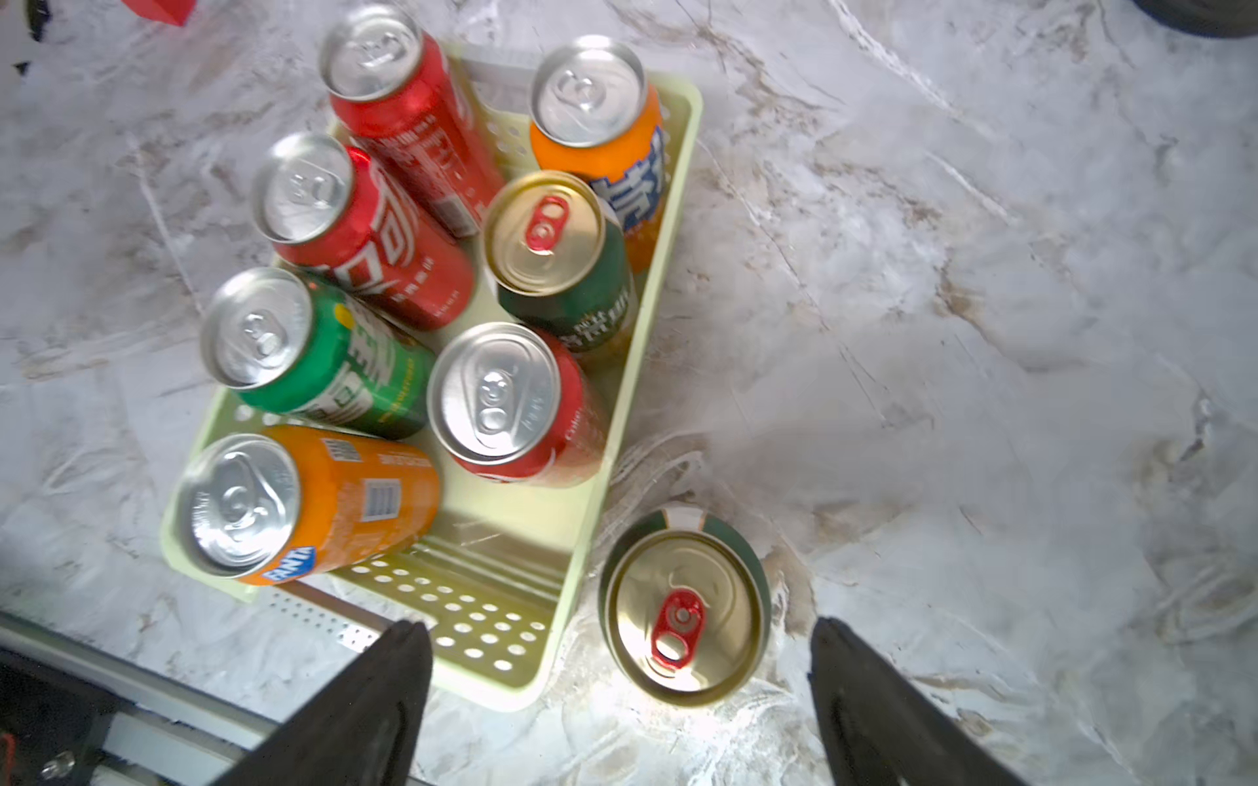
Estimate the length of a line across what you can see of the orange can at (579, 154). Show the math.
Physical size ~ 6.2 cm
Endpoints: (534, 155), (664, 153)
Apparent size = sqrt((664 - 534)**2 + (155 - 153)**2) = 130 px
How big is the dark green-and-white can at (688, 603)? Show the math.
Physical size ~ 6.1 cm
Endpoints: (622, 669), (748, 544)
Apparent size = sqrt((748 - 622)**2 + (669 - 544)**2) = 177 px
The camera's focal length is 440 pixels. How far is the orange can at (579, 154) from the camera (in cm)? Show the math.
Depth = focal length * physical size / apparent size = 440 * 6.2 / 130 = 21.0 cm
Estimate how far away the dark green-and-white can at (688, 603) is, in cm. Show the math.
Depth = focal length * physical size / apparent size = 440 * 6.1 / 177 = 15.2 cm
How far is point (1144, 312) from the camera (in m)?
0.256
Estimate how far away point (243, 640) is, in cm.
29.2
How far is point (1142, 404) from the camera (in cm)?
24.8
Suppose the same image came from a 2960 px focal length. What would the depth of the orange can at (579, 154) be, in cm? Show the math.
Depth = focal length * physical size / apparent size = 2960 * 6.2 / 130 = 141.2 cm
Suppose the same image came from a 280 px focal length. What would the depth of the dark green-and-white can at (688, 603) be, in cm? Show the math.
Depth = focal length * physical size / apparent size = 280 * 6.1 / 177 = 9.6 cm
